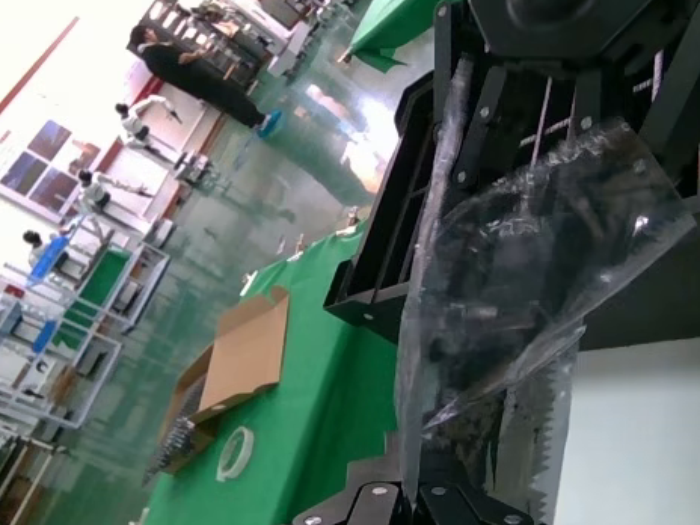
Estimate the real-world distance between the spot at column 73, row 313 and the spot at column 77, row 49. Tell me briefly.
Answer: Estimated: 11.3 feet.
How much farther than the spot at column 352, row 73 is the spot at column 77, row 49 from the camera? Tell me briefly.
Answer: Just about 9.0 feet.
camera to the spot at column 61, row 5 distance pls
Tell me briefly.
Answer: Somewhere near 24.4 feet.
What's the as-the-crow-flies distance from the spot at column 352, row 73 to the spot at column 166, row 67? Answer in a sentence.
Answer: That's roughly 6.0 feet.
